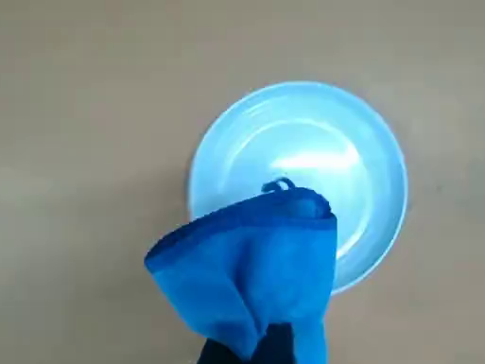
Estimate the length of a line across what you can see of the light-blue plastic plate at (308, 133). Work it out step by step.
Physical size: about 19.4 cm
Edges: (212, 125), (401, 224)
Size in pixels = sqrt((401 - 212)^2 + (224 - 125)^2) = 213 px
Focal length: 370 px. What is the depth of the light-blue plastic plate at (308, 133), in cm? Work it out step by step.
Distance from the camera = focal length * physical size / size in pixels = 370 * 19.4 / 213 = 33.7 cm
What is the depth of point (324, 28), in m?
0.335
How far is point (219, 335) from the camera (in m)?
0.135
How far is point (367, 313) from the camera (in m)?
0.379
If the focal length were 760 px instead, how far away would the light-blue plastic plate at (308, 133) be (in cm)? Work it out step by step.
Distance from the camera = focal length * physical size / size in pixels = 760 * 19.4 / 213 = 69.2 cm
